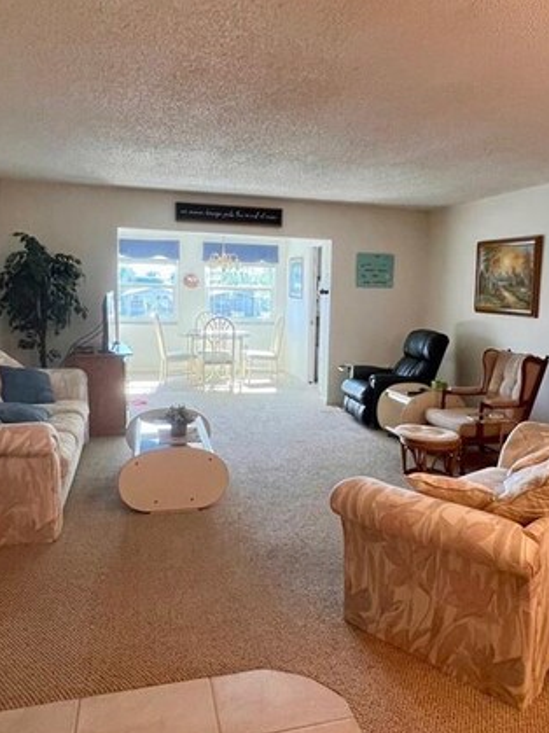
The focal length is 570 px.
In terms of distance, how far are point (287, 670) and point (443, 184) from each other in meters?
4.33

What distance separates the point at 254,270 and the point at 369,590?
795 cm

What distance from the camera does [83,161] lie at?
4.71 meters

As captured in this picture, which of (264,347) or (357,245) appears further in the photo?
(264,347)

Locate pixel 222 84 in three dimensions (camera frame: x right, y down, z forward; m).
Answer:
(-0.23, -1.35, 2.77)

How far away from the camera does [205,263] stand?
9.60 m

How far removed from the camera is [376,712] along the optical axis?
6.41 ft

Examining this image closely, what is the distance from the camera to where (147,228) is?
6.21 metres

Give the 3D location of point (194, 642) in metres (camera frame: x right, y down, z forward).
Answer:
(-0.31, 1.12, 2.37)

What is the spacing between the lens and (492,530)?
1.95 metres

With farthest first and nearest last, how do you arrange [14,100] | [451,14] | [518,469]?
1. [14,100]
2. [518,469]
3. [451,14]

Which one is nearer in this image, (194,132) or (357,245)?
(194,132)

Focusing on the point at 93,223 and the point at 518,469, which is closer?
the point at 518,469

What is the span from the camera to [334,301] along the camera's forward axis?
6.75 metres

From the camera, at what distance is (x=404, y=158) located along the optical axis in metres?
4.13

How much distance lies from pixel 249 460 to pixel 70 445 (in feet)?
4.96

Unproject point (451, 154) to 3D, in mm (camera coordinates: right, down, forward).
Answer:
(1277, -1501, 3963)

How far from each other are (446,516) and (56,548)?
2.16 metres

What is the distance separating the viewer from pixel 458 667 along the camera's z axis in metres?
2.10

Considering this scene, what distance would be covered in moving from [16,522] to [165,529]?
2.61 feet

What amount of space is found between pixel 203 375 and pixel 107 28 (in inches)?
237

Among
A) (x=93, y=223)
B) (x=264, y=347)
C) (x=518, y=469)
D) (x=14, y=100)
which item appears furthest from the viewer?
(x=264, y=347)

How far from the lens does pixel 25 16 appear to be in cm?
218
